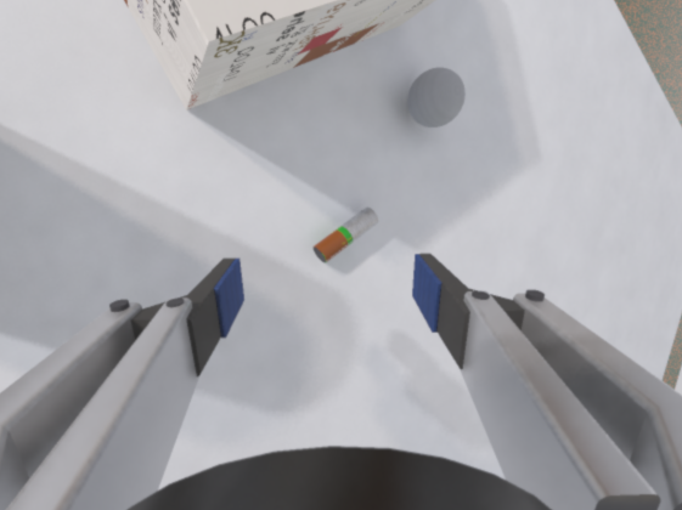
Input: The ball located at (435, 97) is less than 12 cm from camera, true? Write 1 for yes and 0 for no.
Output: 0
Input: Distance from camera to the spot at pixel (182, 204) minus distance to the spot at pixel (190, 50): what is it?
Output: 6.3 cm farther.
Input: Would you say the spot at pixel (573, 228) or the battery located at (345, 234) is farther from the camera?
Output: That would be the spot at pixel (573, 228).
Input: Can you tell how far the spot at pixel (564, 215) is from the camera?
Output: The camera is 37.8 cm from the spot at pixel (564, 215).
Input: Under 10 cm from the camera, the spot at pixel (383, 22)? Write 1 for yes and 0 for no.
Output: 0
Input: What's the camera depth reading for the spot at pixel (164, 258)?
Output: 17.9 cm, roughly.
Input: How far is the ball located at (435, 97) away from the battery located at (345, 234)?
Output: Roughly 11.0 cm.
